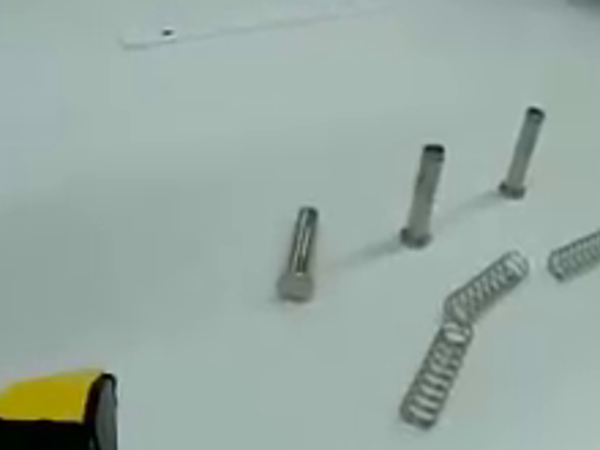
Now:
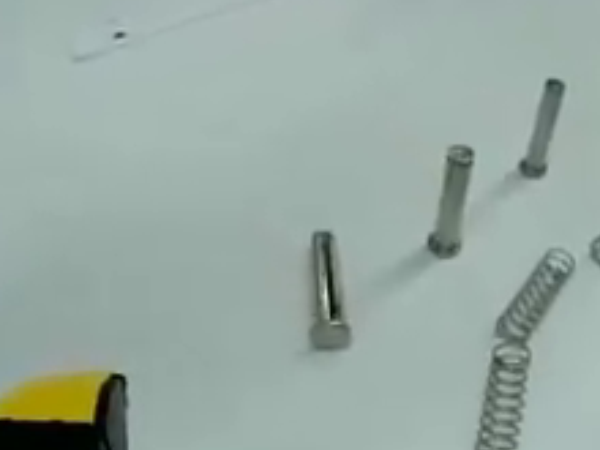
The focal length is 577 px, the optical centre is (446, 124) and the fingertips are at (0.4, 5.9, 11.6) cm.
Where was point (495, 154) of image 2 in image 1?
[479, 174]
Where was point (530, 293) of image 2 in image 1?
[481, 284]
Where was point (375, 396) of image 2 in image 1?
[324, 350]
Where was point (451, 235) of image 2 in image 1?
[421, 229]
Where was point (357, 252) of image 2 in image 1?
[335, 233]
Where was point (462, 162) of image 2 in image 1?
[434, 156]
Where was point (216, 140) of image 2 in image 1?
[234, 128]
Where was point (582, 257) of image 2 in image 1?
[538, 265]
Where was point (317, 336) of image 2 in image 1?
[283, 286]
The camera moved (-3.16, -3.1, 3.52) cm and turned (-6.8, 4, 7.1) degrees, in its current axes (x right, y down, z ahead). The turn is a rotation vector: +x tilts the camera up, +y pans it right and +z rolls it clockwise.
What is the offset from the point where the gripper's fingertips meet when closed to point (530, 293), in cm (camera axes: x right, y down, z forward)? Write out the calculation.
In image 1: (481, 284)
Lens distortion: small
Corrected for the turn = (481, 284) rotated by (6.8, -4, -7.1) degrees = (455, 209)
Shift in y = 209 − 293 = -84 px
Pixels from centre = 209 − 124 = 85 px
Depth = (focal length × move down − pixels from centre × move ahead) / shift = (577 × (-3.1) − 85 × 3.52) / (-84) = (-1788.7 − 299.2) / (-84) = -2087.9 / (-84) = 24.9 cm
Right of the camera ≈ 3.8 cm
Down from the camera ≈ 7.6 cm
Offset = (right, down, depth) − fingertips = (3.8, 7.6, 24.9) − (0.4, 5.9, 11.6) = (3.4, 1.7, 13.3) cm
Would the fingertips close on that exact spot? no
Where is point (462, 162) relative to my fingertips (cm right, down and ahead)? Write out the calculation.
In image 1: (434, 156)
Lens distortion: small
Corrected for the turn = (434, 156) rotated by (6.8, -4, -7.1) degrees = (393, 91)
Shift in y = 91 − 162 = -71 px
Pixels from centre = 91 − 124 = -33 px
Depth = (focal length × move down − pixels from centre × move ahead) / shift = (577 × (-3.1) − (-33) × 3.52) / (-71) = (-1788.7 − (-116.16)) / (-71) = -1672.54 / (-71) = 23.6 cm
Right of the camera = (x − centre x) × depth / focal length = (462 − 446) × 23.6 / 577 = 0.7 cm
Down from the camera = (y − centre y) × depth / focal length = (162 − 124) × 23.6 / 577 = 1.6 cm
Offset = (right, down, depth) − fingertips = (0.7, 1.6, 23.6) − (0.4, 5.9, 11.6) = (0.3, -4.3, 12.0) cm
Would the fingertips close on that exact spot? no
